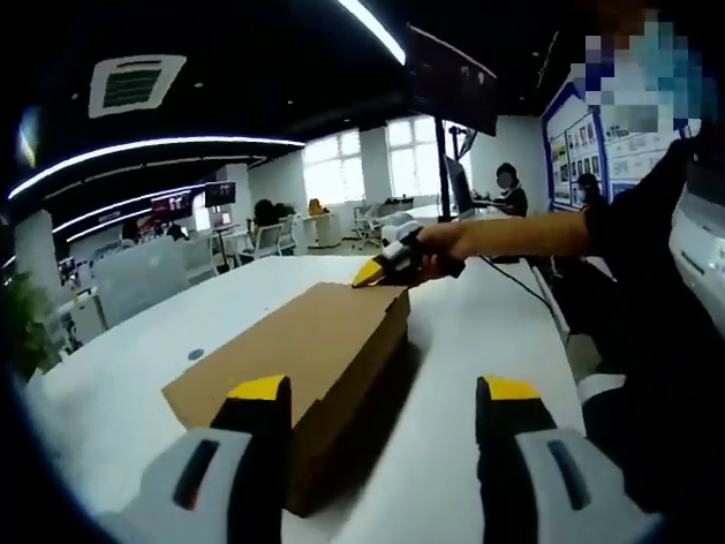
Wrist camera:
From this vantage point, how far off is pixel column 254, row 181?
6298 millimeters
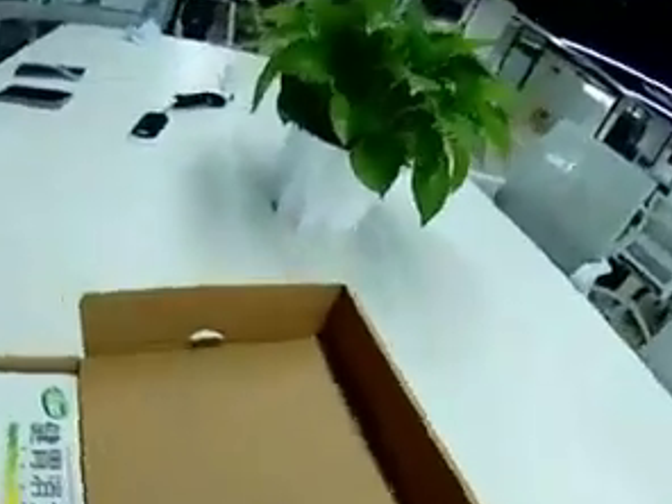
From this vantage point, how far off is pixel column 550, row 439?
444 millimeters
